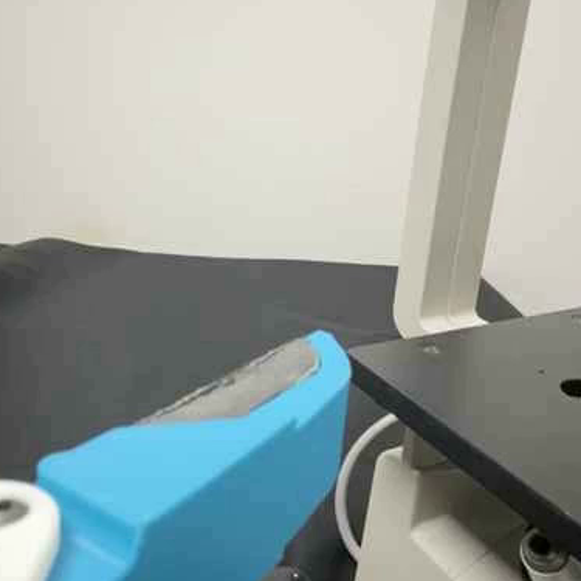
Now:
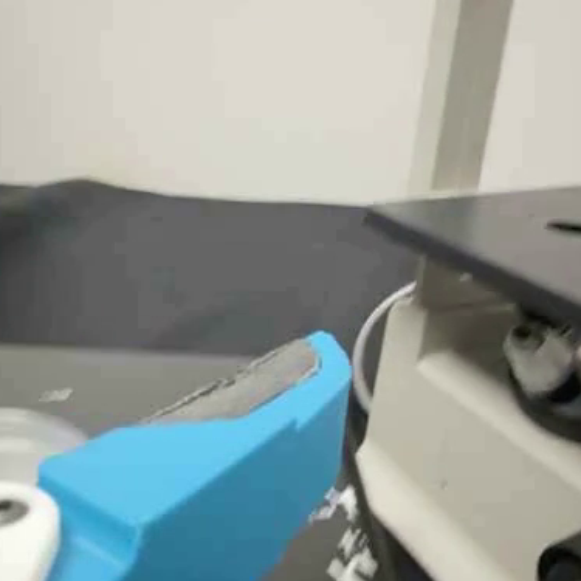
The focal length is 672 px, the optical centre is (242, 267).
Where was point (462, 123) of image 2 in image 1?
[454, 243]
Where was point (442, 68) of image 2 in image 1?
[429, 184]
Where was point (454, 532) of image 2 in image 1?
out of view
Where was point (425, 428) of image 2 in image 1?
out of view
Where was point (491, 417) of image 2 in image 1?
out of view
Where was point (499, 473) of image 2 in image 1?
out of view
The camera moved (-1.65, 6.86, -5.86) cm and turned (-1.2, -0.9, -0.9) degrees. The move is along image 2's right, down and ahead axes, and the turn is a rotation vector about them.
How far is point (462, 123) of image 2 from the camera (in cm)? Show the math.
Same point in image 1: (454, 243)
Lens distortion: small
With the camera's turn undone = (454, 243) rotated by (1.2, 0.9, 0.9) degrees = (466, 232)
Parallax in y = 232 - 123 = 109 px
Pixels from centre = 232 - 267 = -35 px
Depth = (focal length × move down - pixels from centre × move ahead) / parallax = (672 × 6.86 - (-35) × (-5.86)) / 109 = (4609.92 - 205.1) / 109 = 4404.82 / 109 = 40.4 cm
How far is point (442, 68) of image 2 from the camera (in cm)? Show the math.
Same point in image 1: (429, 184)
Lens distortion: small
With the camera's turn undone = (429, 184) rotated by (1.2, 0.9, 0.9) degrees = (442, 172)
Parallax in y = 172 - 68 = 104 px
Pixels from centre = 172 - 267 = -95 px
Depth = (focal length × move down - pixels from centre × move ahead) / parallax = (672 × 6.86 - (-95) × (-5.86)) / 104 = (4609.92 - 556.7) / 104 = 4053.22 / 104 = 39.0 cm
